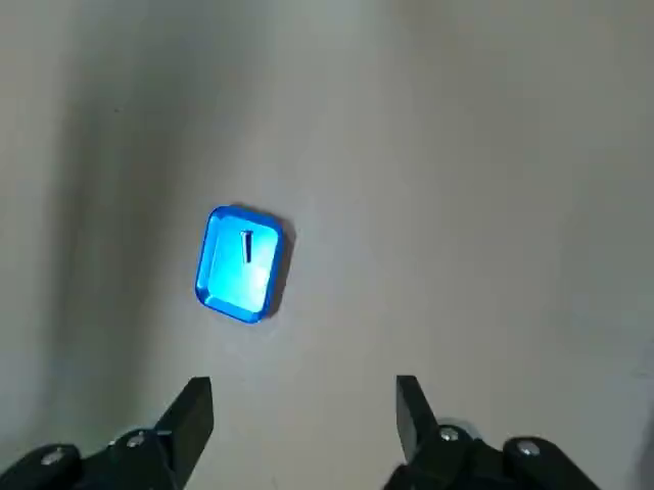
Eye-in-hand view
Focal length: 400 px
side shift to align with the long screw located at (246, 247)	7.4 centimeters left
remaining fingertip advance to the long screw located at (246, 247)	24.5 centimeters
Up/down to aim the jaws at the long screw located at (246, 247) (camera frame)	Up
